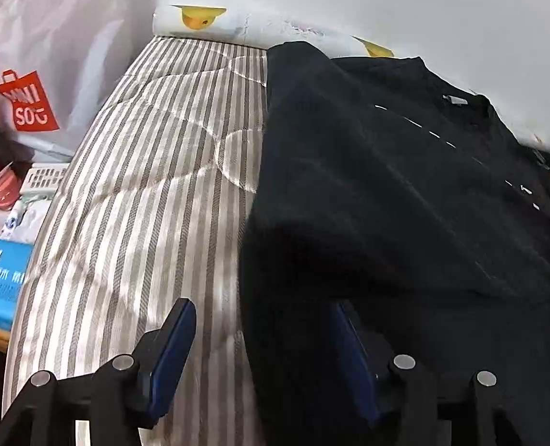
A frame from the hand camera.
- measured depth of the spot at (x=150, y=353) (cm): 7.8
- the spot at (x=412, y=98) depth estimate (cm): 33.2
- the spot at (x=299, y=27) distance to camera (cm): 32.0
